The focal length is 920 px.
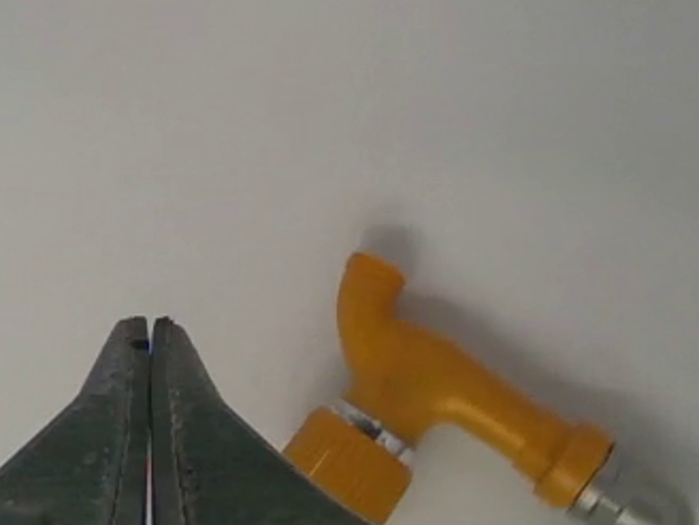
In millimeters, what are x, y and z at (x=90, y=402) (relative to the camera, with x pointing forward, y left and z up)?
(105, 30, -16)

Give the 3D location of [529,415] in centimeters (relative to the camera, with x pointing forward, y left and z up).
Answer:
(28.7, -5.1, -4.4)

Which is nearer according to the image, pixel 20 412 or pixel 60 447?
pixel 60 447

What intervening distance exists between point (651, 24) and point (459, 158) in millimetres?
75

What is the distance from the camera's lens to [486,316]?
0.317 m

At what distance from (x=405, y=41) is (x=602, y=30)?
64 mm

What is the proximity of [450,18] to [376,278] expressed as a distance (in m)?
0.101

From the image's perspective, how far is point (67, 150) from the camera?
355 millimetres

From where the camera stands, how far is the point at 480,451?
30.9 cm

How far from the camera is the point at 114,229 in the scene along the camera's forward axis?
1.134ft

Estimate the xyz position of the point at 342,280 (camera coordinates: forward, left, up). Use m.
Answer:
(0.327, 0.004, -0.006)

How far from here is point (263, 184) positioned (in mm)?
339

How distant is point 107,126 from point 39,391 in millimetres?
107

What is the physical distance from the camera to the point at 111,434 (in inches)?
3.70

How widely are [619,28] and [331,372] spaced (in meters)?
0.150

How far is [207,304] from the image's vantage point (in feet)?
1.095

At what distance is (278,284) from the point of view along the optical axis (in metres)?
0.331

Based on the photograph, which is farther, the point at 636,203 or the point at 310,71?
the point at 310,71

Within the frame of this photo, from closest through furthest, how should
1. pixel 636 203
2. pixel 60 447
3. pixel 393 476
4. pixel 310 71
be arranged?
pixel 60 447 → pixel 393 476 → pixel 636 203 → pixel 310 71

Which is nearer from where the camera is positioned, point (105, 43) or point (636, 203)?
point (636, 203)

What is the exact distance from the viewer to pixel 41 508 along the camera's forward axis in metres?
0.074

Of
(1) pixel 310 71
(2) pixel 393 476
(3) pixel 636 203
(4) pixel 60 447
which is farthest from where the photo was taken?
(1) pixel 310 71

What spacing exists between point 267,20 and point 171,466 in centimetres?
28.6
